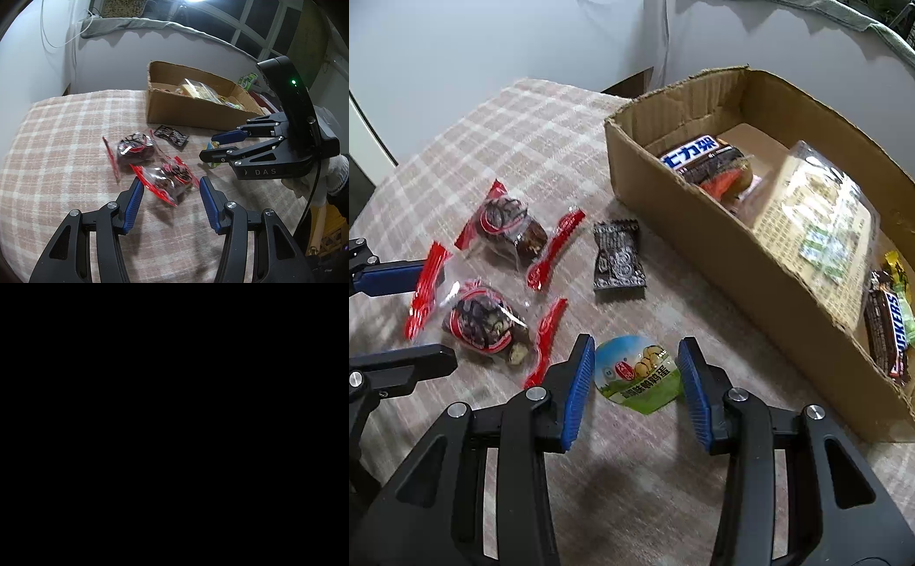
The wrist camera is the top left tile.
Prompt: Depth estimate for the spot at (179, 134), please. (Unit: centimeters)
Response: 21

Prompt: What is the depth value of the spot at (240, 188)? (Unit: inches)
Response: 7

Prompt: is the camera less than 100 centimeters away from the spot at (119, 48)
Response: Yes.

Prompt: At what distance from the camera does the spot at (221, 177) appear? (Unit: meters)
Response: 0.19

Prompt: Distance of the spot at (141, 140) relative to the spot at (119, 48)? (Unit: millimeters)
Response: 592

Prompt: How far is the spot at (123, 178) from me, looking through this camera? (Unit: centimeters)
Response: 15

